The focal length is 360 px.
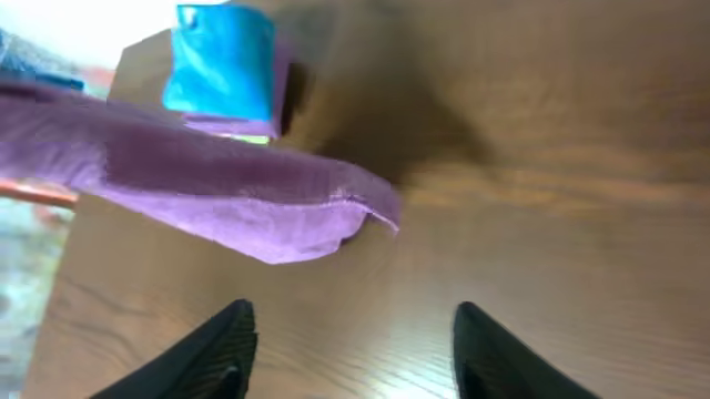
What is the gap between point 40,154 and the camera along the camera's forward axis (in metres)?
0.168

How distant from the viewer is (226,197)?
20.5 cm

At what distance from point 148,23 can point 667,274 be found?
0.952m

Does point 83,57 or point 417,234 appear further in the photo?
point 83,57

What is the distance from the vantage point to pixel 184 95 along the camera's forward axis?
433 millimetres

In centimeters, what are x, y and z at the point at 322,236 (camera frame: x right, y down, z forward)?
(-2.6, 3.4, 31.7)

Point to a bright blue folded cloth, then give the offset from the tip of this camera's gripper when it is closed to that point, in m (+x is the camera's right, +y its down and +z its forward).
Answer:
[222,61], offset (-0.143, -0.186, 0.303)

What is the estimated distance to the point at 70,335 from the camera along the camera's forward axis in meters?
0.668

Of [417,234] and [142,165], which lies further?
[417,234]

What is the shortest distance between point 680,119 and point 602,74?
59mm

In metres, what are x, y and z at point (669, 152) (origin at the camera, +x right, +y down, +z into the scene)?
(0.212, -0.030, 0.237)

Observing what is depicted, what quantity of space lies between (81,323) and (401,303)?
2.126ft

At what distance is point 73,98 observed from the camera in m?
0.177

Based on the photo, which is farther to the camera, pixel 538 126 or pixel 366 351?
pixel 366 351

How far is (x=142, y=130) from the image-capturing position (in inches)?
7.29

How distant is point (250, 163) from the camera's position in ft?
0.695

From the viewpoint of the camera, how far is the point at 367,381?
31.8cm

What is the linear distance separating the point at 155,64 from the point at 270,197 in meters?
0.675
